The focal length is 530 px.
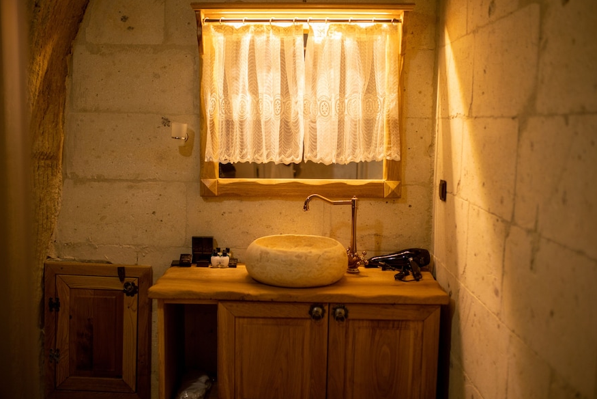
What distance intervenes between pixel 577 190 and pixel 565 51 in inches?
14.3

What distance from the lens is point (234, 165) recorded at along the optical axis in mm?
2820

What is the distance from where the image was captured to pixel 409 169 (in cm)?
278

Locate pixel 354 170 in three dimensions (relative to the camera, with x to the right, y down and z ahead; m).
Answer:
(0.30, -0.15, 2.84)

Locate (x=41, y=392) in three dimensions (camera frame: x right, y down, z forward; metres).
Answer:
(-1.38, 1.04, 2.82)

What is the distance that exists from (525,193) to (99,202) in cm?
210

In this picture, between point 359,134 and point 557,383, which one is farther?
point 359,134

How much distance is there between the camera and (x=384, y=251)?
9.28ft

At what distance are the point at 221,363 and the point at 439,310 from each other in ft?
3.24

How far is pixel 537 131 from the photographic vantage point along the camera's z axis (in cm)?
154

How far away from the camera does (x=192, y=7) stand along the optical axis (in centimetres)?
257

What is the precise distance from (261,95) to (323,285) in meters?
0.98

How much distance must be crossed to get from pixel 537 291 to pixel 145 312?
6.60ft

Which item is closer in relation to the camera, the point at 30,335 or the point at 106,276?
the point at 30,335

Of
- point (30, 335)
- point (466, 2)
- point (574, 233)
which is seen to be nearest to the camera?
point (30, 335)

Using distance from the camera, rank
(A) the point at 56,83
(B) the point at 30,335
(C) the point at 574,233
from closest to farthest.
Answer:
(B) the point at 30,335, (C) the point at 574,233, (A) the point at 56,83

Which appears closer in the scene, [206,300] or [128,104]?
[206,300]

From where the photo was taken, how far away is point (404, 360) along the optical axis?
236 centimetres

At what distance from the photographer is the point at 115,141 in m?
2.77

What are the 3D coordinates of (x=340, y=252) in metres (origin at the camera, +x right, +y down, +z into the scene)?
(0.19, 0.24, 2.39)

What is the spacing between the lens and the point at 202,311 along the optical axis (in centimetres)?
289

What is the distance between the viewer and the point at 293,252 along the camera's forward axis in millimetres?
2299

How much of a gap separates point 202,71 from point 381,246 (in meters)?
1.29
